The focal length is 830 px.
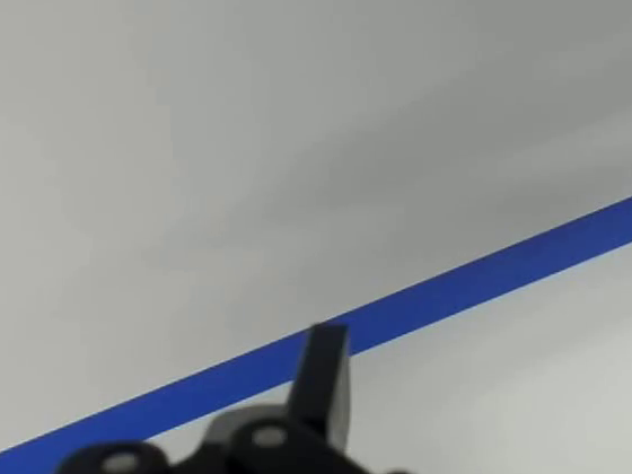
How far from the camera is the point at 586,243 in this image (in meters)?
0.338

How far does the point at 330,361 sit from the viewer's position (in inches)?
5.43

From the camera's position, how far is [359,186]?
303mm

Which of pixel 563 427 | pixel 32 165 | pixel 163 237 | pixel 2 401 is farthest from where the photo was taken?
pixel 563 427

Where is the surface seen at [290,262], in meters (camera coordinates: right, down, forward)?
(-0.009, 0.010, 0.319)

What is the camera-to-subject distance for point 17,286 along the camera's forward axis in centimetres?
30.5

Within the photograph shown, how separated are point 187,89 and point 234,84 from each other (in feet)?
0.048

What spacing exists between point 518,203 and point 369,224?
0.197 feet

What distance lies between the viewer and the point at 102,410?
1.139 ft

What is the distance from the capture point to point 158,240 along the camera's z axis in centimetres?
30.3

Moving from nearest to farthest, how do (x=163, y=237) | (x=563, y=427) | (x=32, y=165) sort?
(x=32, y=165) → (x=163, y=237) → (x=563, y=427)

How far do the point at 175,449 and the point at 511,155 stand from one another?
193 millimetres

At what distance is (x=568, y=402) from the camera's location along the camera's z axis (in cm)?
39.7

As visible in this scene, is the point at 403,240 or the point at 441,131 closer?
the point at 441,131

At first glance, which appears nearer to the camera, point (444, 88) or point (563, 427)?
point (444, 88)

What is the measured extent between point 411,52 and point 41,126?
12.0 centimetres

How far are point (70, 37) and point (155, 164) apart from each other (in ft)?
0.160

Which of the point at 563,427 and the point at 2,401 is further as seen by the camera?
the point at 563,427

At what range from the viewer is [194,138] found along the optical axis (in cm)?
28.2

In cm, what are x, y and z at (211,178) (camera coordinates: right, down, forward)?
(-3.5, -2.0, 29.2)

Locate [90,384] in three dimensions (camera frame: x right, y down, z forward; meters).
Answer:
(-0.088, 0.059, 0.338)

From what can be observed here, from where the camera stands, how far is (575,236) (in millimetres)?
335

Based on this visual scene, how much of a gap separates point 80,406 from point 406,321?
136 millimetres
